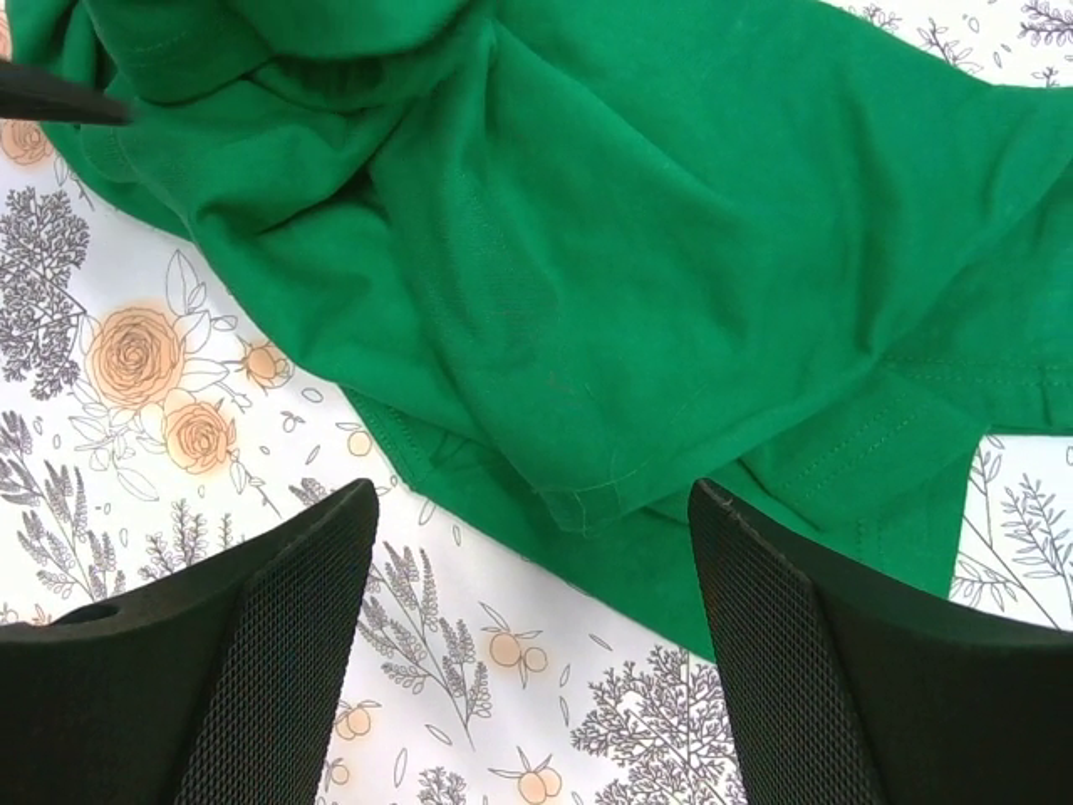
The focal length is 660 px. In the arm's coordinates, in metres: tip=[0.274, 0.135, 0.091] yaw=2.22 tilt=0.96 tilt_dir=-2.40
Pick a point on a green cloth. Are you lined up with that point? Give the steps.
Green cloth: pixel (606, 252)
Where the gripper would land if lowered vertically: (553, 487)
Offset right in the picture ≈ 0.016 m
Offset up in the picture ≈ 0.074 m
Picture right, in the arm's axes = (cos(yaw), sin(yaw)) = (cos(2.22), sin(2.22)) = (-0.605, 0.797)
Picture up, in the arm's axes = (-sin(yaw), cos(yaw)) = (-0.797, -0.605)
Move = offset right × picture right + offset up × picture up = 0.016 × (-0.605, 0.797) + 0.074 × (-0.797, -0.605) = (-0.069, -0.032) m
Goal = tip + move = (0.274, 0.135) + (-0.069, -0.032) = (0.205, 0.103) m
Distance to move = √((-0.069)² + (-0.032)²) = 0.076 m
Lined up (within 0.02 m)? 0.076 ≥ 0.02, so no
